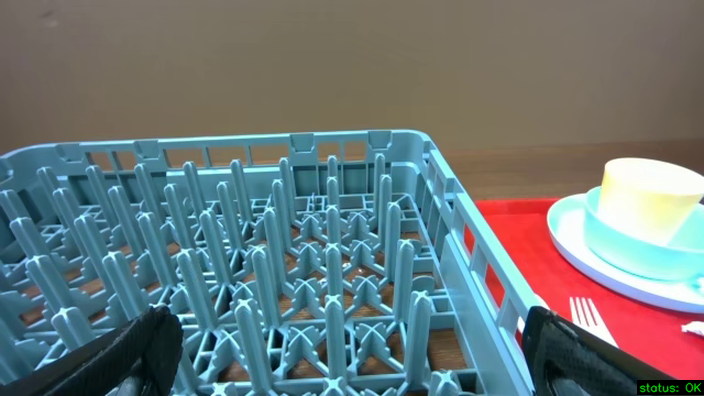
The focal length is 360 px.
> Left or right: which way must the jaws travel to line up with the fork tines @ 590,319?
Right
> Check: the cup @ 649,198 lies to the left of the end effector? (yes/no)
No
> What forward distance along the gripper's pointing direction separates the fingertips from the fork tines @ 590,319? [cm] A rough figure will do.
15 cm
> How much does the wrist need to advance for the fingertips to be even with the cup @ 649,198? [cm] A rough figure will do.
21 cm
